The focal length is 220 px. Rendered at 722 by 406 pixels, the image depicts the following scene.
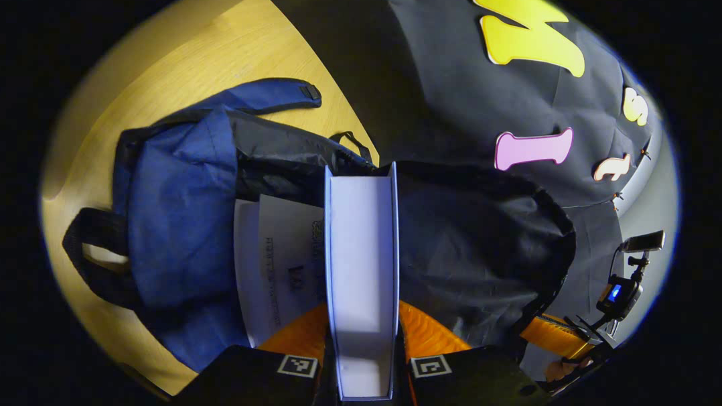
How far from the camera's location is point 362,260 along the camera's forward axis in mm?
104

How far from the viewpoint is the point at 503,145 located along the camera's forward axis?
0.458m

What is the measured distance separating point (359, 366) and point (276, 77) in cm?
36.1

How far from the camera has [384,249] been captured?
10.5cm

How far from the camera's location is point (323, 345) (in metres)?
0.079

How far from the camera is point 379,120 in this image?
50.1 centimetres

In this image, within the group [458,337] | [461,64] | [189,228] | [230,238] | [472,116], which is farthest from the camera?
[472,116]

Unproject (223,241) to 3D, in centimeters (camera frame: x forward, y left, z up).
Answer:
(12.7, 9.9, -3.0)

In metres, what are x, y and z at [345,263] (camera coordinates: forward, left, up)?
(0.104, 0.008, -0.035)

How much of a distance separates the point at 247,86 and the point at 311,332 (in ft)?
0.846

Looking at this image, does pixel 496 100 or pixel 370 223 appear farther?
pixel 496 100

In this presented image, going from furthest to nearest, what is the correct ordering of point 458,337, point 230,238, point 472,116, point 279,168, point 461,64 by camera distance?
point 472,116 > point 461,64 > point 279,168 > point 230,238 > point 458,337

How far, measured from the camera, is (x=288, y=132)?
182 millimetres

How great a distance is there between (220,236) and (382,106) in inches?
18.12

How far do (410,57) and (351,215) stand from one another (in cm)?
39.6

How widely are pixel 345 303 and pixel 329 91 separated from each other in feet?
1.393

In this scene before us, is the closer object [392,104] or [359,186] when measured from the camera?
[359,186]

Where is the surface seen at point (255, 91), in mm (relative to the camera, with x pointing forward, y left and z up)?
(184, 118, 142)

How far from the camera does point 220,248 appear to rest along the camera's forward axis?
0.408 ft

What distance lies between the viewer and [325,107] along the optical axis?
0.354m

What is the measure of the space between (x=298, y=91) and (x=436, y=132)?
0.371 meters

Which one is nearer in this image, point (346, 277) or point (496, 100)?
point (346, 277)

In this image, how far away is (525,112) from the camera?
0.355m
